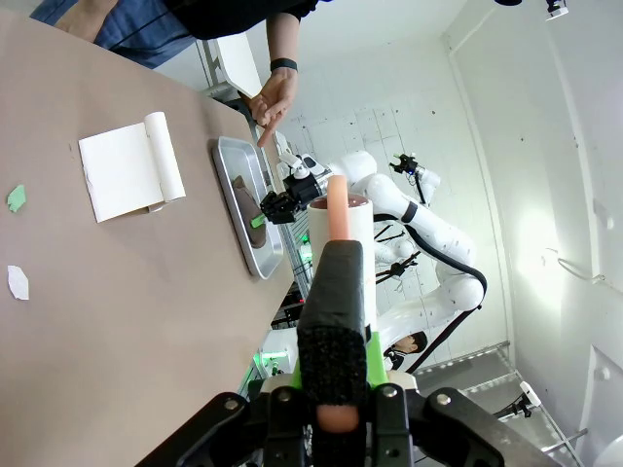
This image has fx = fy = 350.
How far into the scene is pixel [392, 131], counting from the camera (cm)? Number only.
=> 364.4
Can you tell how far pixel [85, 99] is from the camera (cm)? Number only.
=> 36.6
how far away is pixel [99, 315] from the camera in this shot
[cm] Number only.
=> 32.5
